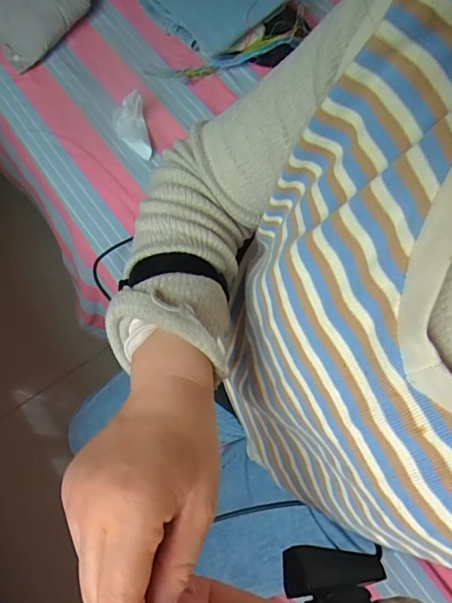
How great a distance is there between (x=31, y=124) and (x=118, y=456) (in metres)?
0.664

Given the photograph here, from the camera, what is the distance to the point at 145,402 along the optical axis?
0.266 metres

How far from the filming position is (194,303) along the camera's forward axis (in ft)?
0.975

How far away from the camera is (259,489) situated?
55.4 centimetres

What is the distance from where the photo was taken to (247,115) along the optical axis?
31.4 centimetres

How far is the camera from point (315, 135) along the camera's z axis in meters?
0.267

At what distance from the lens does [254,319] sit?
0.343 metres

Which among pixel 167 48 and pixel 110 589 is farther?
pixel 167 48

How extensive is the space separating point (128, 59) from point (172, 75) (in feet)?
0.270

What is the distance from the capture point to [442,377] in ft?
0.745

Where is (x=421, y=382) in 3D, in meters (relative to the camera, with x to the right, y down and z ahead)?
(0.099, 0.041, 0.239)

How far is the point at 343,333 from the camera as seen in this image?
0.270m

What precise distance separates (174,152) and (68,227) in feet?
1.467

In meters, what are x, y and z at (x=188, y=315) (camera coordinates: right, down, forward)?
(-0.025, 0.009, 0.285)

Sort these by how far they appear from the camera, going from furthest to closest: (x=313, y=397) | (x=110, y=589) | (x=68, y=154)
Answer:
(x=68, y=154)
(x=313, y=397)
(x=110, y=589)

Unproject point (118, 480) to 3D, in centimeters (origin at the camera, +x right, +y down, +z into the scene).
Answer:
(-5.2, 8.6, 21.8)

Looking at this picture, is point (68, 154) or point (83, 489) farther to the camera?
point (68, 154)

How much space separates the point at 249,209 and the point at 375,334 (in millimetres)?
148

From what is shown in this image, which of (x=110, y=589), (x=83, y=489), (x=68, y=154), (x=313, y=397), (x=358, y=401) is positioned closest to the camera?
(x=110, y=589)

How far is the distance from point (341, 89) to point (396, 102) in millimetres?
30

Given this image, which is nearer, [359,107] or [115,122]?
[359,107]

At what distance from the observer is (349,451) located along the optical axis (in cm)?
28.4

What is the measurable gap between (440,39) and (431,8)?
0.015 m
